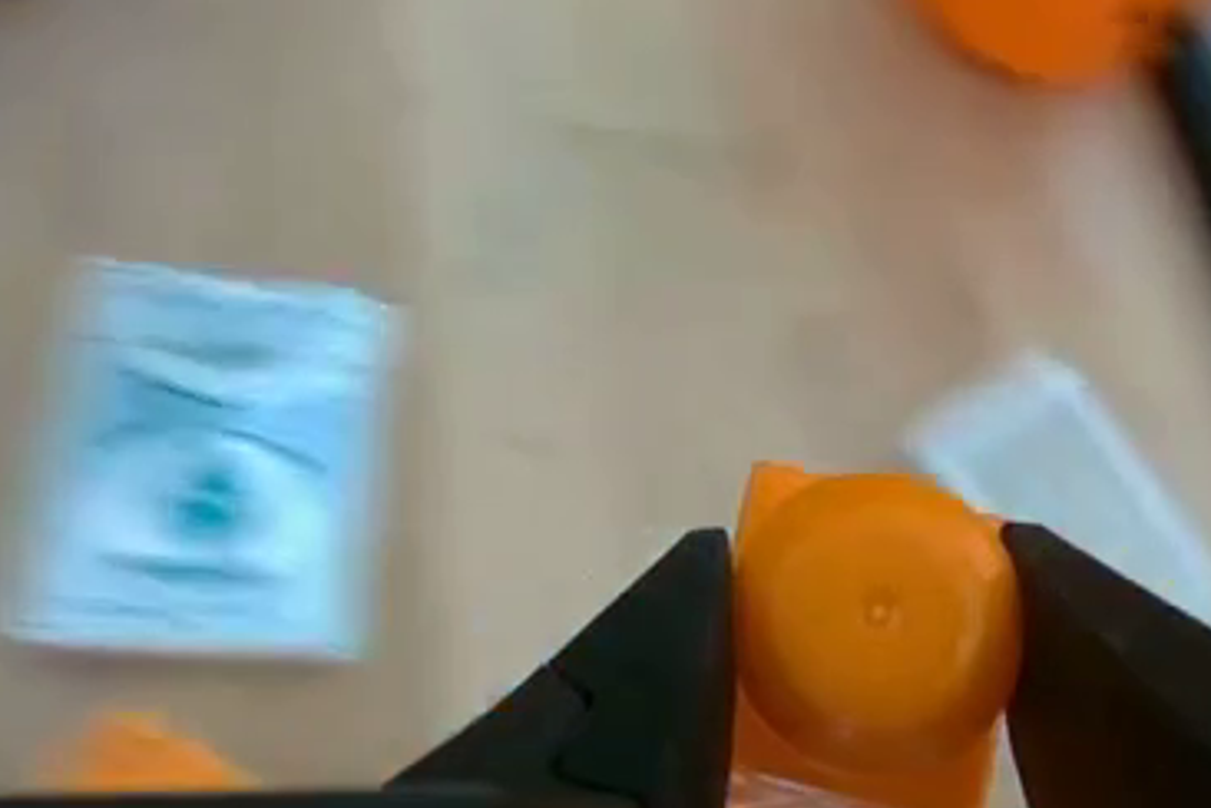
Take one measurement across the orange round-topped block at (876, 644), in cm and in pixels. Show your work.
Physical size ≈ 2.5 cm
Edge pixels: (876, 478), (876, 766)
Apparent size = 766 - 478 = 288 px
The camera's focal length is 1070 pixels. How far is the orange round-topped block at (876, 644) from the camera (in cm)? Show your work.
Distance from the camera = focal length × physical size / apparent size = 1070 × 2.5 / 288 = 9.3 cm
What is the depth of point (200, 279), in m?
0.260
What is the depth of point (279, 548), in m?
0.242
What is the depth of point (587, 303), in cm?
31.6
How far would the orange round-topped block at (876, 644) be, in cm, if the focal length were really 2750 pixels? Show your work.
Distance from the camera = focal length × physical size / apparent size = 2750 × 2.5 / 288 = 23.9 cm
